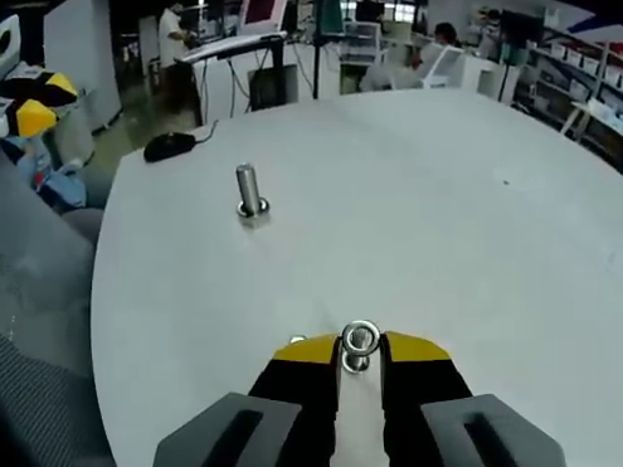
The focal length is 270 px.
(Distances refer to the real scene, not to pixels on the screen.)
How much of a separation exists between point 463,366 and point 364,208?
0.203 meters

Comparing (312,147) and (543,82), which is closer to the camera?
(312,147)

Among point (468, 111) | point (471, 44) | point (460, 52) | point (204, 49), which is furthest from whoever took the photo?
point (471, 44)

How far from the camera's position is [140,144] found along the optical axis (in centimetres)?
231.8

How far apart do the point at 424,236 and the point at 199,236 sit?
0.249 meters

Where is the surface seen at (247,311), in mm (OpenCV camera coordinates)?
(-56, 66, 216)

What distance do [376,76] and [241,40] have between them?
1.957 metres

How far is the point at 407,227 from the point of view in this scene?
0.276m

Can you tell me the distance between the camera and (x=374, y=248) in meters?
0.258

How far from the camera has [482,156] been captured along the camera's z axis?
39.3 cm

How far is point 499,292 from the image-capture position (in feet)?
0.669

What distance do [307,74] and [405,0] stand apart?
4.552 meters

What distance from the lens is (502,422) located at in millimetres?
40

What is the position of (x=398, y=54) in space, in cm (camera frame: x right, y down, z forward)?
(121.8, -270.0, 318.4)

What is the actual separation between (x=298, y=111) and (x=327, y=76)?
1736 millimetres

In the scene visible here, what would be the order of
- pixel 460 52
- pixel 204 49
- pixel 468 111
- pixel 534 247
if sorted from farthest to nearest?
pixel 460 52 > pixel 468 111 > pixel 204 49 > pixel 534 247

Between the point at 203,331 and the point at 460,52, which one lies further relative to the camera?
the point at 460,52

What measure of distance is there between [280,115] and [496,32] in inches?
189.64

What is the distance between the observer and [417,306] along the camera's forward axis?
0.681 feet

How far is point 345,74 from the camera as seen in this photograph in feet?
6.934

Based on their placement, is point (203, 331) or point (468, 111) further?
point (468, 111)

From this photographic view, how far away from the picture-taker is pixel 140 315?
212 mm

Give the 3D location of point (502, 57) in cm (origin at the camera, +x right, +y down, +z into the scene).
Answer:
(254.4, -244.3, 233.0)
